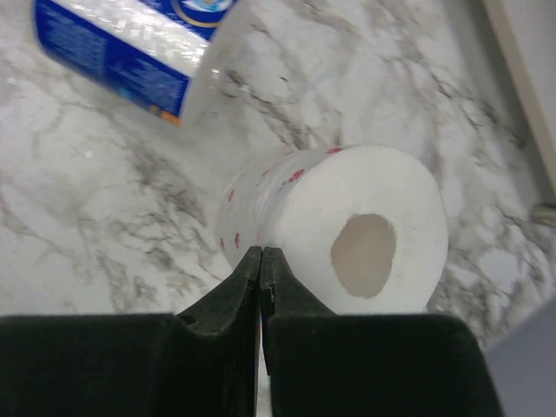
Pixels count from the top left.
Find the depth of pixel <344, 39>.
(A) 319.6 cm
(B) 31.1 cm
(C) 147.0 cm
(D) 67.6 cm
B
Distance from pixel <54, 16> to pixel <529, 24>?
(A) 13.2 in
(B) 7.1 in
A
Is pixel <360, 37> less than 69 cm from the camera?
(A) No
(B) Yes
B
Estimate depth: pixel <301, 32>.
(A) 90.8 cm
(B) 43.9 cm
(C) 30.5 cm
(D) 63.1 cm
C
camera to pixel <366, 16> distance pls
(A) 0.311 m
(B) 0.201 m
A
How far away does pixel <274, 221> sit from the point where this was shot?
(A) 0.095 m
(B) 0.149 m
B
